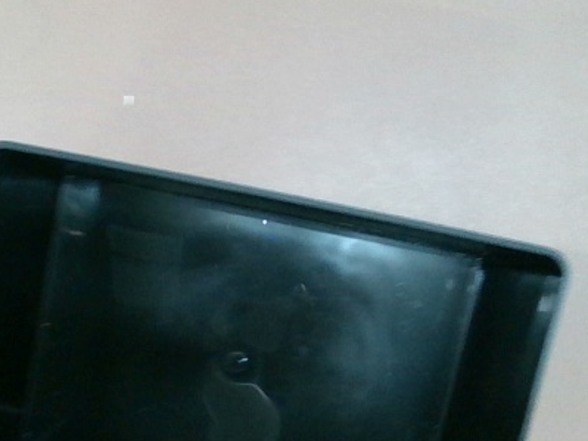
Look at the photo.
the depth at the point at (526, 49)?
about 40.7 cm

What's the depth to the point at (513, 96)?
about 40.7 cm

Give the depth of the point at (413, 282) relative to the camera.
about 40.4 cm

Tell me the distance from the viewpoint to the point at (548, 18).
about 40.8 cm

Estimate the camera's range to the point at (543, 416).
about 40.9 cm

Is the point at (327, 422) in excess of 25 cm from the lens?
yes

